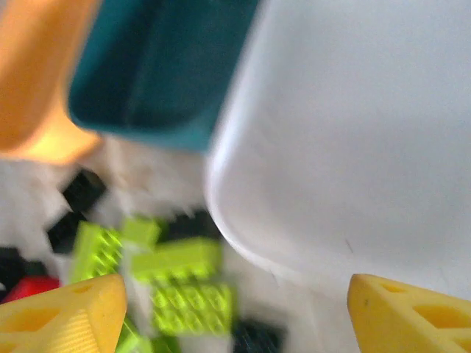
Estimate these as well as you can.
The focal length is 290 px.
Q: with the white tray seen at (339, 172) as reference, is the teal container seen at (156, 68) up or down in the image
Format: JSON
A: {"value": "up"}
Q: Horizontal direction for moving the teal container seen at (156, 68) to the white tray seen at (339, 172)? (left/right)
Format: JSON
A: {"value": "right"}
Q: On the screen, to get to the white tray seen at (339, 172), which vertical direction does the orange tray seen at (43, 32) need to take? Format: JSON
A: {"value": "down"}
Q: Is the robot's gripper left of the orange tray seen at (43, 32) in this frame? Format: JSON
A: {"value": false}
